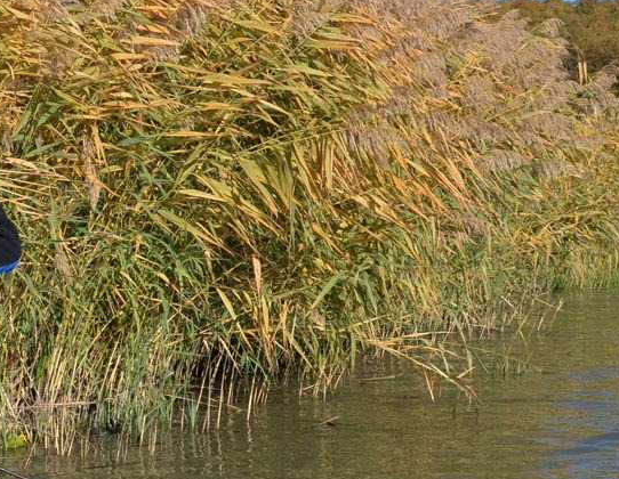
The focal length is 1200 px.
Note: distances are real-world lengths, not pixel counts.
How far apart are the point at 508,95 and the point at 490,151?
173 cm

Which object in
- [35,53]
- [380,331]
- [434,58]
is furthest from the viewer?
[380,331]

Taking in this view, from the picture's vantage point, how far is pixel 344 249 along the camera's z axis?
6.86 meters

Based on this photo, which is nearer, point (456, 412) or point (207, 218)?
point (207, 218)

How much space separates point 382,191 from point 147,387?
1686 mm

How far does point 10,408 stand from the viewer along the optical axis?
229 inches

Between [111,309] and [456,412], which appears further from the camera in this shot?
[456,412]

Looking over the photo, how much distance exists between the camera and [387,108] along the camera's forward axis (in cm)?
667

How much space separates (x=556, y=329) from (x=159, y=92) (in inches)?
228

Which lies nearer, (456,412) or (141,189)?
(141,189)

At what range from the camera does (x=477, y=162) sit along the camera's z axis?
8029 mm

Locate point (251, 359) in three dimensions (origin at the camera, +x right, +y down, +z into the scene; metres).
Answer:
(-0.33, 0.70, 6.96)

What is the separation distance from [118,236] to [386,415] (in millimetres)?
2272

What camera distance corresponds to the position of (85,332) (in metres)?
5.95

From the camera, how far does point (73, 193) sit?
19.3 feet

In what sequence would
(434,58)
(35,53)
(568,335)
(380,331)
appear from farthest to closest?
(568,335), (380,331), (434,58), (35,53)

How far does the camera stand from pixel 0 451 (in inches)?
238

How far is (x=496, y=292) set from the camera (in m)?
9.16

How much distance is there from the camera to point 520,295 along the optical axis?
1130cm

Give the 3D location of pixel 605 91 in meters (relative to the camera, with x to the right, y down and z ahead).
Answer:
(3.32, -1.67, 13.72)

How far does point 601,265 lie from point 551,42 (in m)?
3.04

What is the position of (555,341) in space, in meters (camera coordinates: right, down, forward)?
(2.03, 0.84, 10.15)

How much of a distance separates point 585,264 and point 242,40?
7.32 metres
